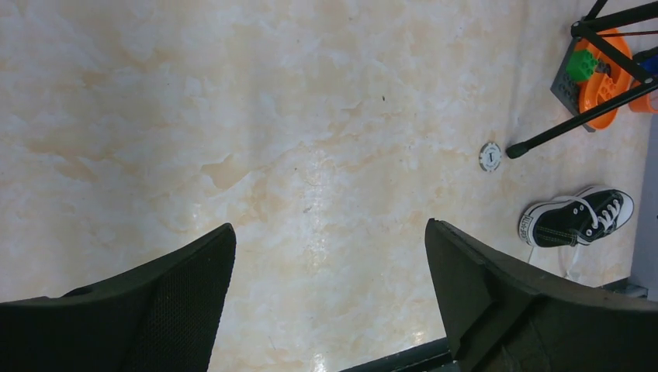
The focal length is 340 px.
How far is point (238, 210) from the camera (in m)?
0.321
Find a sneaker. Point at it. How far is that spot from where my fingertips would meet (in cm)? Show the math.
Where the fingertips would meet: at (334, 229), depth ≈ 14.9 cm
Sneaker: at (572, 220), depth ≈ 49.8 cm
Forward = object depth − fingertip depth = 49.8 − 14.9 = 34.9 cm
Right of the fingertips ≈ 35.7 cm
Down from the fingertips ≈ 3.2 cm
Distance = √(forward² + right² + down²) = √(34.9² + 35.7² + 3.2²) = 50.0 cm
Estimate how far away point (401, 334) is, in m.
0.432
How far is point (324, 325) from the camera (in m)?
0.380
